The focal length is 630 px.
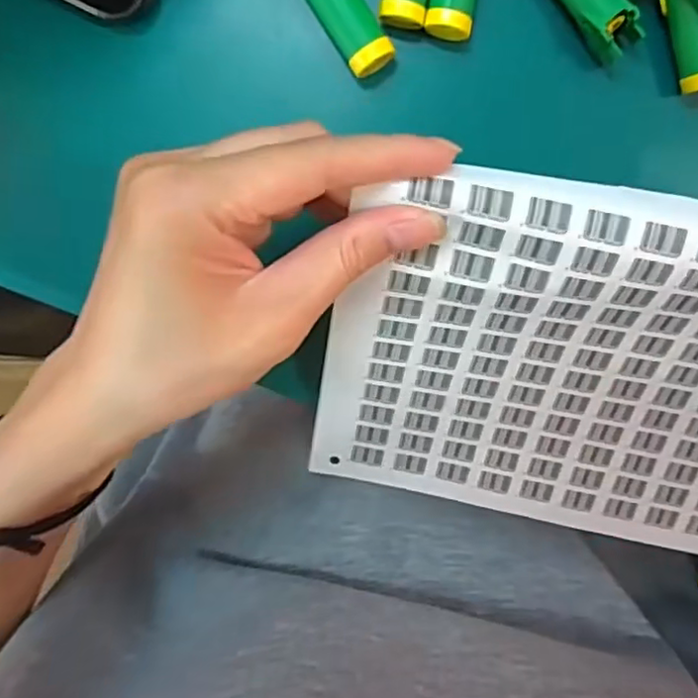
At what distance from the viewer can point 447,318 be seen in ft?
0.77

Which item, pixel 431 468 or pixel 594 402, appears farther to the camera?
pixel 431 468

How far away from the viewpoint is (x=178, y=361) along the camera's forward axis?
192 mm

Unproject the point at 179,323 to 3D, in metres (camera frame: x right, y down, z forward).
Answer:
(-0.047, -0.009, 0.187)

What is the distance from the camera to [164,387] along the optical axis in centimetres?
19.6

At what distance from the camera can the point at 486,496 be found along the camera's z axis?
29.7cm

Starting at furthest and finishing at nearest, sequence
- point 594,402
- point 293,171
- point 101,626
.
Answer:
1. point 101,626
2. point 594,402
3. point 293,171

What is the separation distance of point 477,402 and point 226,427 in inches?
8.32

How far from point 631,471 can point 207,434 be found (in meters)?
0.27

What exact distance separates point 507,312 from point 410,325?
0.125 ft

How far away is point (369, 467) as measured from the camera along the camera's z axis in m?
0.30

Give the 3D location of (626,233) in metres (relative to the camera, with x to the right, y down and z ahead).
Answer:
(0.093, -0.039, 0.196)

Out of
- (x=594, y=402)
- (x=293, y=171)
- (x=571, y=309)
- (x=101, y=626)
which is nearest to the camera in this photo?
(x=293, y=171)

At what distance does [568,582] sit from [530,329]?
164mm

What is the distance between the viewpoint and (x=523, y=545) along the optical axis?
335 millimetres

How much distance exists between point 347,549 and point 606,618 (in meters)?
0.14

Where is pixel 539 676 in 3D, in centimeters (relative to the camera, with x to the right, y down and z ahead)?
(7.6, 12.6, 25.3)

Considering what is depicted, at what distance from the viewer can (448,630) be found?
26.9 cm

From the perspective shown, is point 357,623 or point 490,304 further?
point 357,623

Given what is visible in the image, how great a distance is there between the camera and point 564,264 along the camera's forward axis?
8.08 inches

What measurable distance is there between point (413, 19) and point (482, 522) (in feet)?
0.82

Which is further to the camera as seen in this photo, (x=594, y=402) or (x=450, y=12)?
(x=594, y=402)

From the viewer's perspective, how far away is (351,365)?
26.1cm
